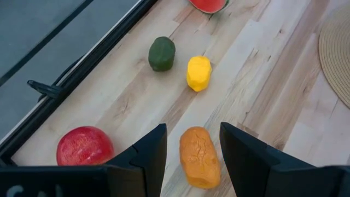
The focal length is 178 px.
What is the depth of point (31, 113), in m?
0.351
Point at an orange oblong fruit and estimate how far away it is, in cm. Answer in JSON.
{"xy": [199, 157], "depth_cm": 25.4}
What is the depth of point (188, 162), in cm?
25.5
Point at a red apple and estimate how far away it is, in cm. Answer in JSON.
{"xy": [85, 147], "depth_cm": 25.8}
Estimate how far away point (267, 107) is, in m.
0.326
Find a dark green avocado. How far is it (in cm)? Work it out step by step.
Location: (161, 53)
Opposite edges: (161, 36), (161, 71)
Span in pixels = 71 - 36 = 35 px
Actual span ≈ 7.0 cm
Distance = focal length × actual span / span in pixels = 178 × 7.0 / 35 = 35.6 cm
